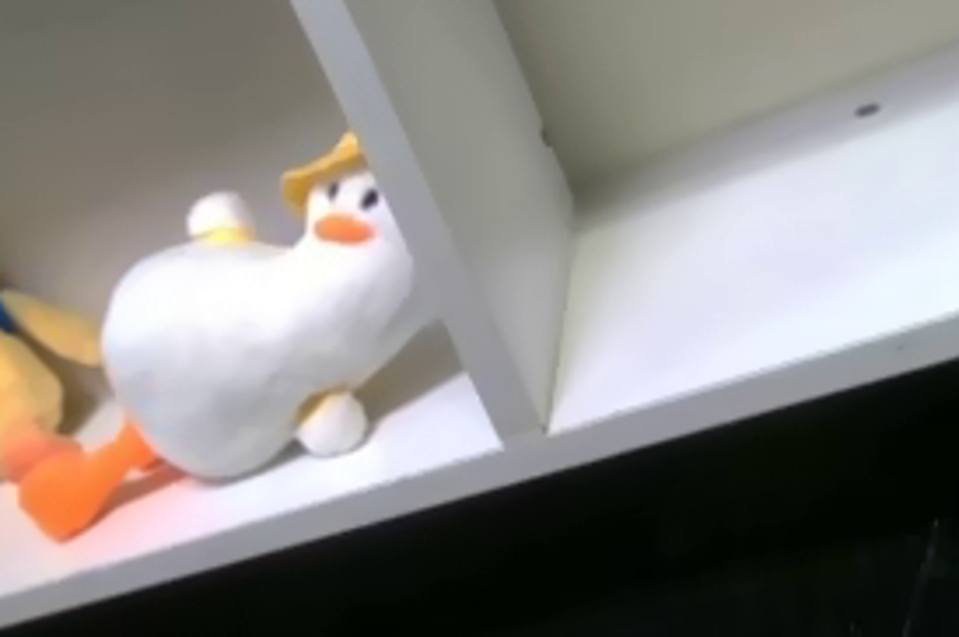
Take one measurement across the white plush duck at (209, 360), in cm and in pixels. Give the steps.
Physical size ≈ 7.4 cm
Edges: (162, 252), (256, 467)
Apparent size = √((256 − 162)² + (467 − 252)²) = 235 px
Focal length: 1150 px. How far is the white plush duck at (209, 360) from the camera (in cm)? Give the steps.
Depth = focal length × physical size / apparent size = 1150 × 7.4 / 235 = 36.2 cm
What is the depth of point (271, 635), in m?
0.461
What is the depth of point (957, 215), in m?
0.314
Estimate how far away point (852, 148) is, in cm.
38.2
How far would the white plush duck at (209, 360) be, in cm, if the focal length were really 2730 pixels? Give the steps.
Depth = focal length × physical size / apparent size = 2730 × 7.4 / 235 = 86.0 cm
